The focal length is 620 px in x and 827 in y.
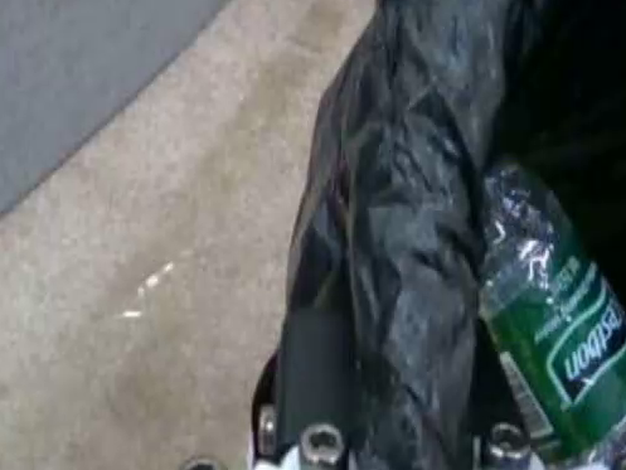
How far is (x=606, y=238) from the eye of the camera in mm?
239

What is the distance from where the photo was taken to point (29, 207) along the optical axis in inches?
21.32

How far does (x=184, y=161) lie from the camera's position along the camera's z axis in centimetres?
60.2

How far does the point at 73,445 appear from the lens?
44.0 centimetres

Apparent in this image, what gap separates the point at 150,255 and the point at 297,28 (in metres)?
0.309

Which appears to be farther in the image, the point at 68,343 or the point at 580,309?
the point at 68,343

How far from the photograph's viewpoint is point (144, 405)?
1.524 feet

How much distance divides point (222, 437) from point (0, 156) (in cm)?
24.5

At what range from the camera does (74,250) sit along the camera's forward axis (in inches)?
20.76

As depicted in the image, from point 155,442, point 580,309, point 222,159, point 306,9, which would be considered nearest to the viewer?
point 580,309

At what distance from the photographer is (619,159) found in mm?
229

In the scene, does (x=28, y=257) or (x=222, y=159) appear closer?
(x=28, y=257)

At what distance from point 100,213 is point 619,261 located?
1.442 ft

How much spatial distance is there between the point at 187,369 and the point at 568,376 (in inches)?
13.34

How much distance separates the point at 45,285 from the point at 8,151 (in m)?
0.086

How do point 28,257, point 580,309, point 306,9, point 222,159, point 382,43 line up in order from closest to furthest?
point 382,43, point 580,309, point 28,257, point 222,159, point 306,9

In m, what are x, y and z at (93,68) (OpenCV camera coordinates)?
(-0.192, -0.108, 0.551)

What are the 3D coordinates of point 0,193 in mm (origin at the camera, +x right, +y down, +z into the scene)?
(-259, -25, 514)

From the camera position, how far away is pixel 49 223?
536 millimetres

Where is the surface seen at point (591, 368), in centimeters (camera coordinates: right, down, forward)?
(9.8, 3.5, 21.4)

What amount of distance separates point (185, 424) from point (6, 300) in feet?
0.540

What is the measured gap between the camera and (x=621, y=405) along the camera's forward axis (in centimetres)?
21.4

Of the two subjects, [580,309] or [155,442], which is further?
[155,442]
